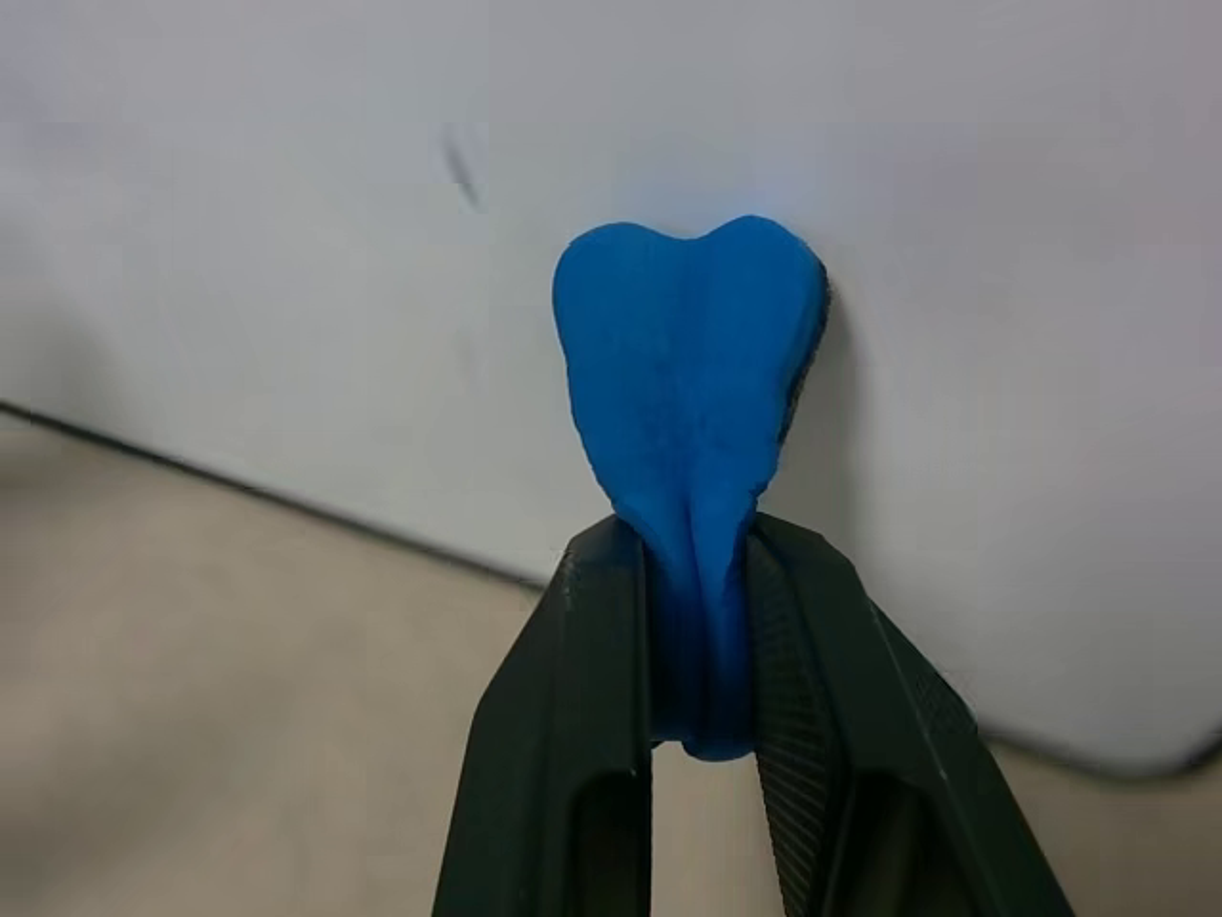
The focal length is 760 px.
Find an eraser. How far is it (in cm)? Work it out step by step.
Position in the image: (692, 383)
Edge pixels: (687, 239), (716, 759)
Size in pixels = √((716 - 687)² + (759 - 239)²) = 521 px
True size ≈ 6.6 cm
Distance from the camera = focal length × true size / size in pixels = 760 × 6.6 / 521 = 9.6 cm
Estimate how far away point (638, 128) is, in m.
0.10
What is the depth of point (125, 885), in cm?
13.3
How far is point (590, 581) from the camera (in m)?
0.07
